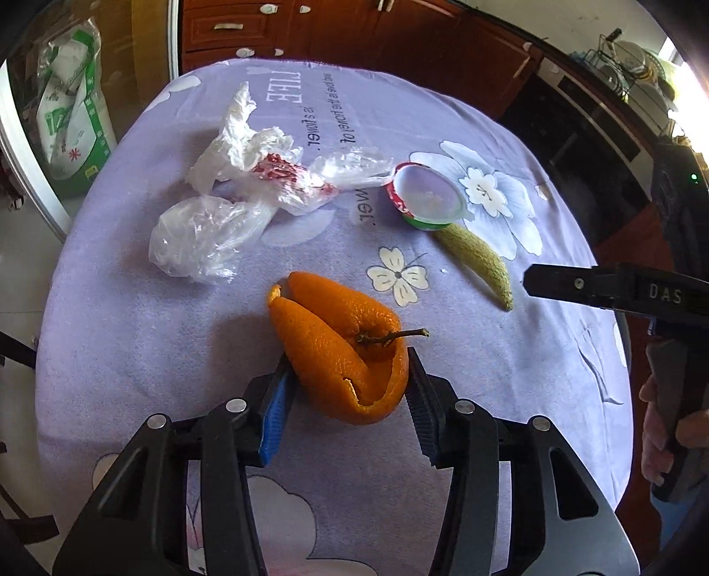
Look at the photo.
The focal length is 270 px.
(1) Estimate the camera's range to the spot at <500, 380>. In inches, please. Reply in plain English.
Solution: 6.0 inches, roughly.
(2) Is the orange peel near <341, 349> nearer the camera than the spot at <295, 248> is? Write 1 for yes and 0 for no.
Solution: 1
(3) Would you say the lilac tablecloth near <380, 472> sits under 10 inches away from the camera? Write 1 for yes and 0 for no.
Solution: 1
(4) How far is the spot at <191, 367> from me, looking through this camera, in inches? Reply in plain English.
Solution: Approximately 4.5 inches.
